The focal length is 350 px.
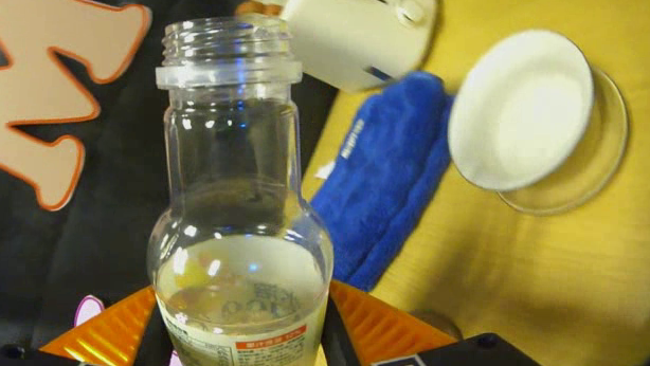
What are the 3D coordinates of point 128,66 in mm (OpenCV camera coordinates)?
(-269, -183, 385)

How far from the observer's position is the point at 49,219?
1.175ft

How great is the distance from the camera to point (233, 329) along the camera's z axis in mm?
82

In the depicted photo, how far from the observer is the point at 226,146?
7.8 cm

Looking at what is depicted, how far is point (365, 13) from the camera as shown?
0.281 metres

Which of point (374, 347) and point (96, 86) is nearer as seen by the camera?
point (374, 347)

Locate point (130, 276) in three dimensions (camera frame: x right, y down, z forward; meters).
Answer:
(-0.272, 0.168, 0.422)

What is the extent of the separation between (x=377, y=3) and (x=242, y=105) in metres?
0.278

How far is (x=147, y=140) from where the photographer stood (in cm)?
41.4

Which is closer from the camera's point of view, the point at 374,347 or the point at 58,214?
the point at 374,347

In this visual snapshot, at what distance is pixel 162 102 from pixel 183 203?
40.6cm

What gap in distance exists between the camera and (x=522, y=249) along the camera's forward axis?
15.1cm

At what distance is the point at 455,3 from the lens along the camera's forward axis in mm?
274

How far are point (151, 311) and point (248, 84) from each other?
0.308ft

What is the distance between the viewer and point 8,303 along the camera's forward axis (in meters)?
0.334

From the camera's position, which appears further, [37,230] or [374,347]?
[37,230]

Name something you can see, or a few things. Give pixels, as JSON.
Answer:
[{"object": "white teacup", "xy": [522, 110]}]

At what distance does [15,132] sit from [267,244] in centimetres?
47.6
